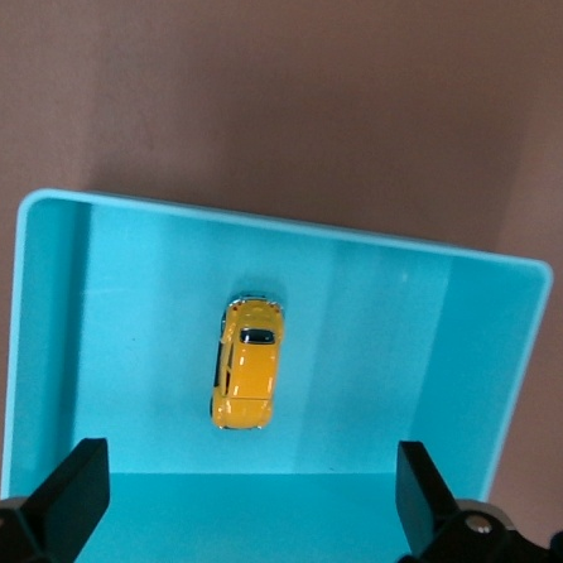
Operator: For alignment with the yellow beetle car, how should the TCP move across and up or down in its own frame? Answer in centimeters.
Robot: left by 1.4, then up by 0.1
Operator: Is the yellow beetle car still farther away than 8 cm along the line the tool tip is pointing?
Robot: Yep.
